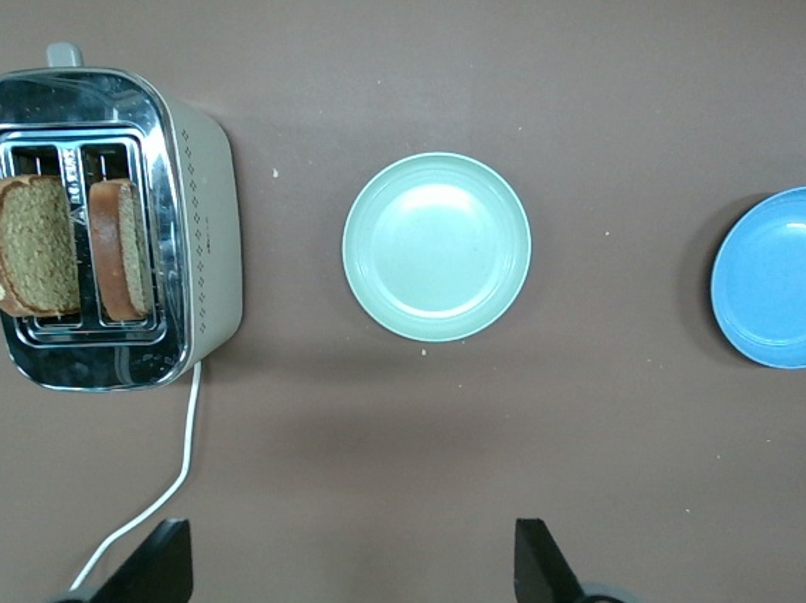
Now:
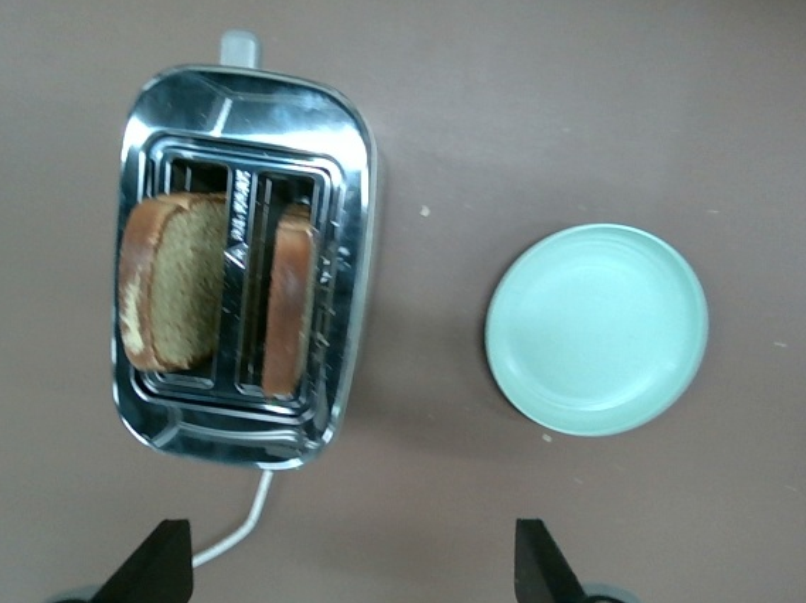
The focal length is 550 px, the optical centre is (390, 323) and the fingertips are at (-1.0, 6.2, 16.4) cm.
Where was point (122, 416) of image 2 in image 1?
[17, 366]
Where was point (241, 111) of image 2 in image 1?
[55, 100]
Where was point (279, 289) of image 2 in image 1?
[97, 227]
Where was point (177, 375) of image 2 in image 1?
[55, 324]
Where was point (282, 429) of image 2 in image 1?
[143, 351]
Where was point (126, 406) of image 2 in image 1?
[18, 356]
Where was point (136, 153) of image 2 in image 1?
out of view
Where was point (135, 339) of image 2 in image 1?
out of view
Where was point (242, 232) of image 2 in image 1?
[79, 197]
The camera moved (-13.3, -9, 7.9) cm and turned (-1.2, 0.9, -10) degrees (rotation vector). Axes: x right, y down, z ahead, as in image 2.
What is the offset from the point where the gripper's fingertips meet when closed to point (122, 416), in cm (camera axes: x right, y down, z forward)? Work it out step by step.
Match in image 1: (17, 366)
Lens distortion: small
Without the rotation = (17, 366) rotated by (1.2, -0.9, 10) degrees = (4, 288)
Parallax in y = 288 - 416 = -128 px
Pixels from centre = 288 - 323 = -35 px
Depth = (focal length * move down - pixels from centre * move ahead) / parallax = (550 * (-9) - (-35) * 7.9) / (-128) = (-4950 - (-276.5)) / (-128) = -4673.5 / (-128) = 36.5 cm
Right of the camera: about -17.9 cm
Down from the camera: about 6.3 cm
From the fingertips = (right, down, depth) - fingertips = (-17.9, 6.3, 36.5) - (-1.0, 6.2, 16.4) = (-16.9, 0.1, 20.1) cm
Would the fingertips close on that exact spot? no
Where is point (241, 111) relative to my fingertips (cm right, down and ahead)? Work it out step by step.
Match in image 1: (55, 100)
Lens distortion: small
Without the rotation = (55, 100) rotated by (1.2, -0.9, 10) degrees = (86, 28)
Parallax in x = 86 - 241 = -155 px
Pixels from centre = 86 - 390 = -304 px
Depth = (focal length * move right - pixels from centre * move ahead) / parallax = (550 * (-13.3) - (-304) * 7.9) / (-155) = (-7315 - (-2401.6)) / (-155) = -4913.4 / (-155) = 31.7 cm
Right of the camera = (x - centre x) * depth / focal length = (241 - 390) * 31.7 / 550 = -8.6 cm
Down from the camera = (y - centre y) * depth / focal length = (111 - 323) * 31.7 / 550 = -12.2 cm
From the fingertips = (right, down, depth) - fingertips = (-8.6, -12.2, 31.7) - (-1.0, 6.2, 16.4) = (-7.6, -18.4, 15.3) cm
Would the fingertips close on that exact spot? no
